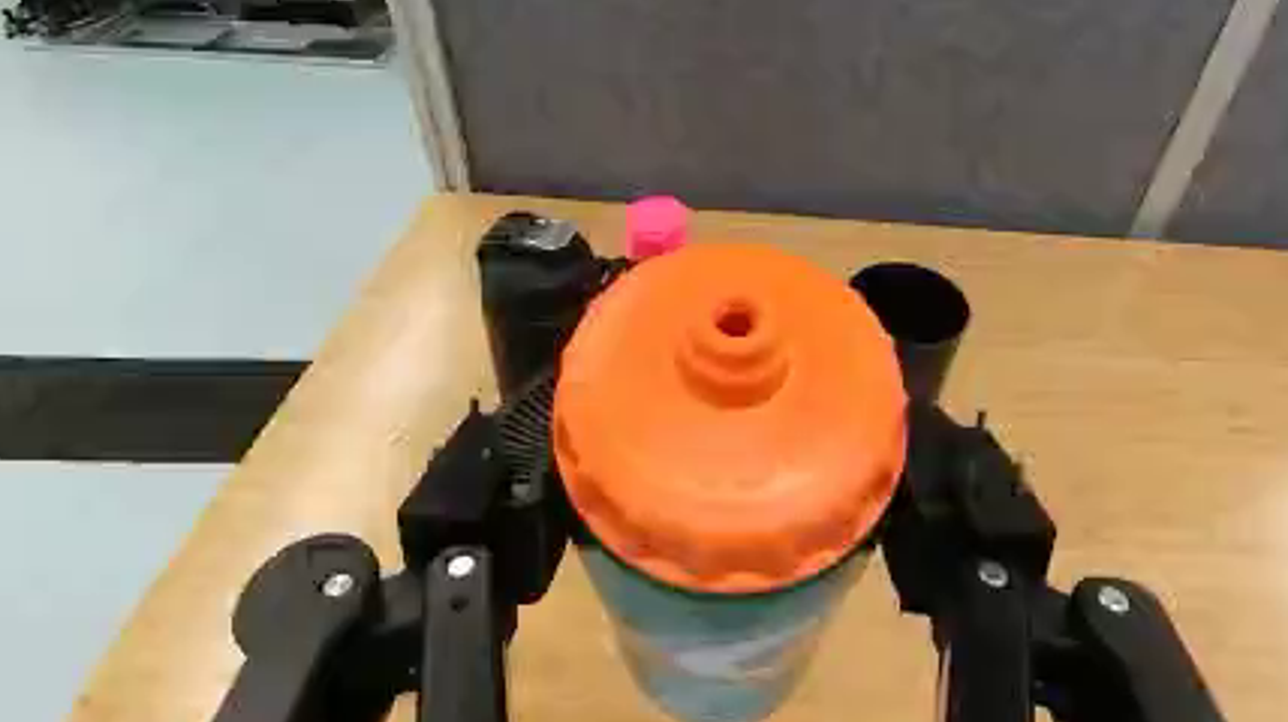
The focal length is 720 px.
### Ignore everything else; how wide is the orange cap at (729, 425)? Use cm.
~6.4 cm

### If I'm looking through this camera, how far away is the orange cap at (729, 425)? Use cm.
~12.2 cm

